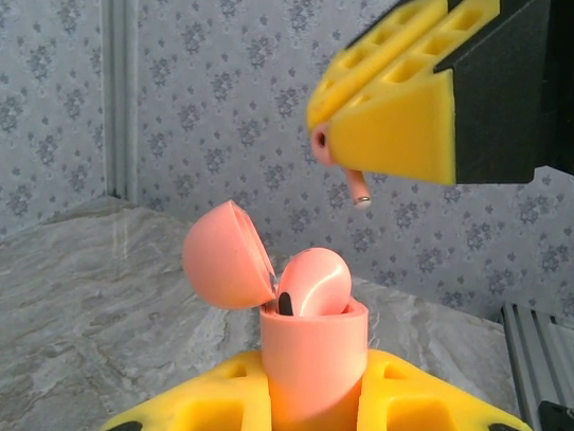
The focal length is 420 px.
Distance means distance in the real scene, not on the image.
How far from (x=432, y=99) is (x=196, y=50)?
0.670m

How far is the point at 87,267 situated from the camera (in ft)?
1.869

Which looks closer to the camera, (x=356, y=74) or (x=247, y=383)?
(x=247, y=383)

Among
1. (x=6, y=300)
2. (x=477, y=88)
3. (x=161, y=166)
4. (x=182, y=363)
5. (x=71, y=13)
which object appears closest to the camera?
(x=477, y=88)

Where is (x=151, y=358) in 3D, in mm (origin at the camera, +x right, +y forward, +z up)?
(-145, 446, -154)

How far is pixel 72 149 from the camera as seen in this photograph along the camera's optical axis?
696mm

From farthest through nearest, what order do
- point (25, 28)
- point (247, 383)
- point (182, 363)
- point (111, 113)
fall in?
1. point (111, 113)
2. point (25, 28)
3. point (182, 363)
4. point (247, 383)

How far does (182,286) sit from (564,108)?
1.694 ft

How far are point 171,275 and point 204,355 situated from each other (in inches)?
6.18

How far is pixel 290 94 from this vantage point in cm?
67.2

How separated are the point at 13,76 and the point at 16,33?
0.181 ft

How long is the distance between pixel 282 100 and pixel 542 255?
477 millimetres

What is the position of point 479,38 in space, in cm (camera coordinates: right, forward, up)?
(4.6, 9.7, 4.2)

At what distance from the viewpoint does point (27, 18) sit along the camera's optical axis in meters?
0.559

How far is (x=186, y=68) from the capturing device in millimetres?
710

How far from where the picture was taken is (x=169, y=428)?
61 mm

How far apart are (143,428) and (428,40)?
10.6 centimetres

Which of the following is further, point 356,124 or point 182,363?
point 182,363

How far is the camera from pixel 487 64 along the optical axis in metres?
0.099

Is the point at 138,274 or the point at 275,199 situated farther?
the point at 275,199

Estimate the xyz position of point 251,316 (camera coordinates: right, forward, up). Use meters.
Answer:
(-0.046, 0.536, -0.130)

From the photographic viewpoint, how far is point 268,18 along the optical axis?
0.643 metres

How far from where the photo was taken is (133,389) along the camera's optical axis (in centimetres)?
40.6
